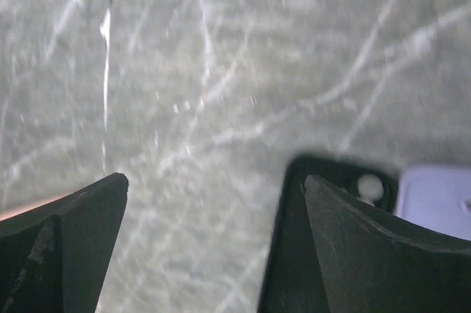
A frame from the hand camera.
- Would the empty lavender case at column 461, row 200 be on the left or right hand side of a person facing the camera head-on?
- Left
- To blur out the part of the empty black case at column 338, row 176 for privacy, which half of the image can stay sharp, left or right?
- Left
